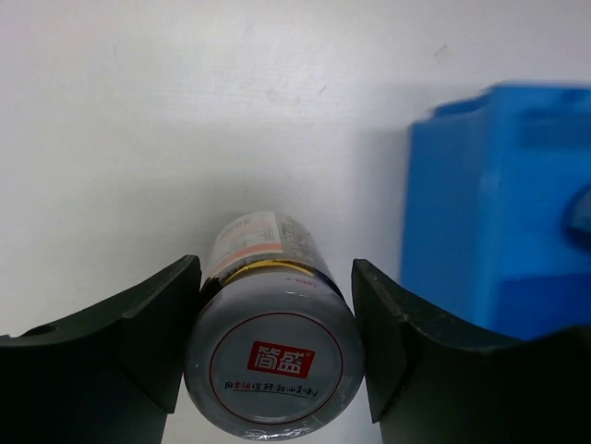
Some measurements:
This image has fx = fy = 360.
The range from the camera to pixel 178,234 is 255 millimeters.
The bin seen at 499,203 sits 168 millimeters from the camera.
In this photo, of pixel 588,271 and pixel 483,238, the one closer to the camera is pixel 483,238.
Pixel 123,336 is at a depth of 82 millimeters.
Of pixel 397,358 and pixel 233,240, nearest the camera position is pixel 397,358.
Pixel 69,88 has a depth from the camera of 224 millimeters.
